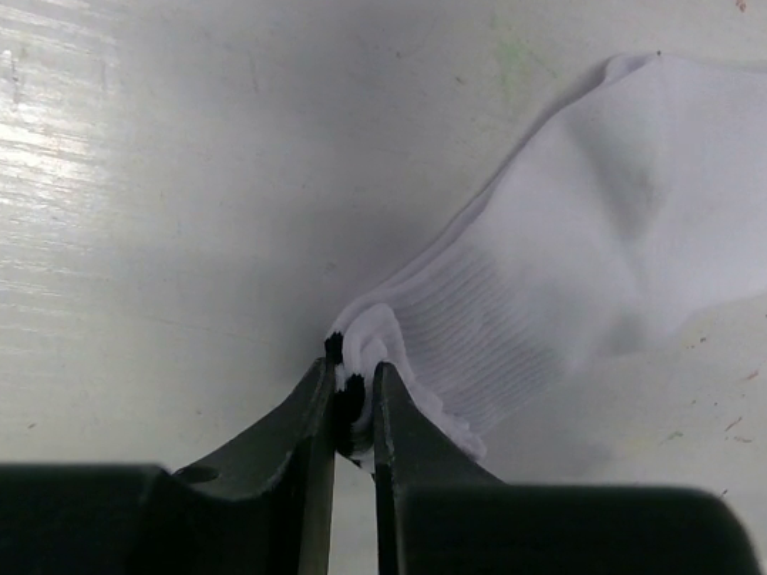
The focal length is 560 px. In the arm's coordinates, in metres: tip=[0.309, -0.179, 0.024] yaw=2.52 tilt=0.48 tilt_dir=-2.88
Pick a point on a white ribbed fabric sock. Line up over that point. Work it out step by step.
White ribbed fabric sock: pixel (675, 195)
Spot straight below the gripper: (346, 347)
Error right in the picture ≈ 0.102 m
Error up in the picture ≈ 0.036 m
Picture right, in the arm's axes = (cos(yaw), sin(yaw)) = (cos(2.52), sin(2.52)) = (-0.813, 0.582)
Picture up, in the arm's axes = (-sin(yaw), cos(yaw)) = (-0.582, -0.813)
Move = error right * picture right + error up * picture up = 0.102 * (-0.813, 0.582) + 0.036 * (-0.582, -0.813) = (-0.104, 0.030) m
Goal = tip + move = (0.309, -0.179) + (-0.104, 0.030) = (0.205, -0.149) m
Distance to move = sqrt((-0.104)^2 + 0.030^2) = 0.108 m
Lined up before the move (within 0.02 m)? 0.108 >= 0.02, so no
